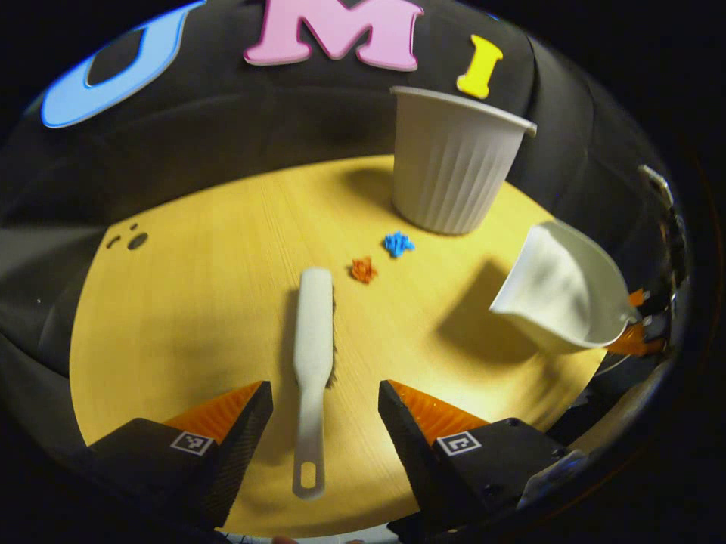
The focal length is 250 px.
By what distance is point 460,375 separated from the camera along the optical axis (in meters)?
0.245

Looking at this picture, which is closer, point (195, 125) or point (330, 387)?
point (330, 387)

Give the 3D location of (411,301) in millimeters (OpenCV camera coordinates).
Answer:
(64, 42, 306)

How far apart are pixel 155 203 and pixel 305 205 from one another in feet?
1.161

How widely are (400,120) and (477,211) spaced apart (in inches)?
8.00

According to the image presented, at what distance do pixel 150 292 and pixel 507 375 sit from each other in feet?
1.733

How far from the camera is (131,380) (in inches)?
6.79

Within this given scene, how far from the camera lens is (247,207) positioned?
40.4 cm

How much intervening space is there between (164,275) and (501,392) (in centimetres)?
51.9

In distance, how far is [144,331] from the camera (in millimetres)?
222

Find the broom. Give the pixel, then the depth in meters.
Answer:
(314,332), 0.197 meters

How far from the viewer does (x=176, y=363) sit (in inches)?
8.17

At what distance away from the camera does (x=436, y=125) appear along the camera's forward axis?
10.06 inches

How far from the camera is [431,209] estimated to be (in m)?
0.374

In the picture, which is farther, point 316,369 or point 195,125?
point 195,125

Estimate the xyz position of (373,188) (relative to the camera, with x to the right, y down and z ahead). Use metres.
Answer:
(0.028, -0.194, 0.472)

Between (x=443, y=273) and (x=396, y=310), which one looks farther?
(x=443, y=273)

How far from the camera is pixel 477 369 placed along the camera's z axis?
0.250 metres
